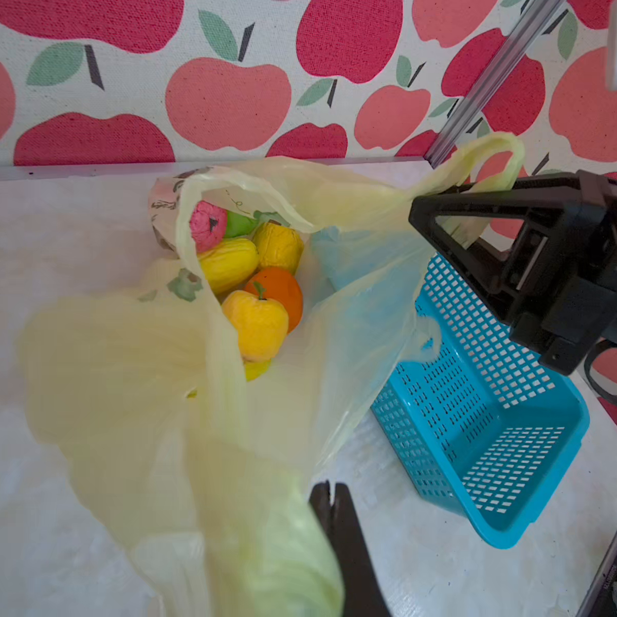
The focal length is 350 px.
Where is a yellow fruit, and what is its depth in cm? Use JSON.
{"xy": [229, 264], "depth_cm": 31.1}
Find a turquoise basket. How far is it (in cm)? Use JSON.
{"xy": [482, 418], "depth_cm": 50.8}
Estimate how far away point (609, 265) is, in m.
0.135
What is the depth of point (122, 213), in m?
0.424
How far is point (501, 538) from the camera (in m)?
0.312
